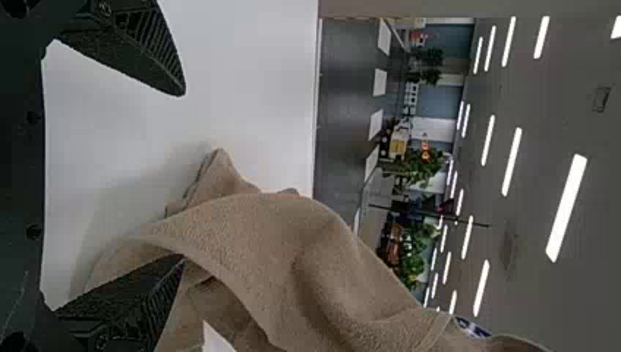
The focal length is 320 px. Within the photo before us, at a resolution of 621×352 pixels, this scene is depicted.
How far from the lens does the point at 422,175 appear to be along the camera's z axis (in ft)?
29.19

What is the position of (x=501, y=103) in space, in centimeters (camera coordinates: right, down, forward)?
(431.7, -161.1, 711.6)

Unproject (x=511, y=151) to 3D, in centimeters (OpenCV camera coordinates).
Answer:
(364.4, -41.4, 570.1)

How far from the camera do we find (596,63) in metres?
3.38

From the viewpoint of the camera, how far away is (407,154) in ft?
29.66

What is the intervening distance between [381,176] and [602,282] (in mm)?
6437

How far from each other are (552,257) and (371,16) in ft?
11.00

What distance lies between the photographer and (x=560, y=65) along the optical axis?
14.117ft

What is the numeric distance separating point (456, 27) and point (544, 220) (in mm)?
10453

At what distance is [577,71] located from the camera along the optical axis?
148.36 inches

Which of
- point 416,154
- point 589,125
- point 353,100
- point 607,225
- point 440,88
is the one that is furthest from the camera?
point 440,88

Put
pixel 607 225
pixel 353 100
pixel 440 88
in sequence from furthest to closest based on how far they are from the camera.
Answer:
pixel 440 88, pixel 353 100, pixel 607 225

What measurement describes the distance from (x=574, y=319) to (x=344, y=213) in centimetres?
312.0

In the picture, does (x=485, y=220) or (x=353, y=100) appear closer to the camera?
(x=353, y=100)

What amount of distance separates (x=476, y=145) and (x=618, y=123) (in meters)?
6.43

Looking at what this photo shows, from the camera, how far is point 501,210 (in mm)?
5853

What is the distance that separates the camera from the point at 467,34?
11.96 metres

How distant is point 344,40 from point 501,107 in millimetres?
5051

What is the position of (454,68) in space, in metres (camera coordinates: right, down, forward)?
(5.662, -4.184, 12.394)

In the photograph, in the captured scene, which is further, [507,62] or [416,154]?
[416,154]

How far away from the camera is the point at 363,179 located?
6846 mm

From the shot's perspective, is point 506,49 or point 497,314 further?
point 506,49

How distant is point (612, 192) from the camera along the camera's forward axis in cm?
276.4
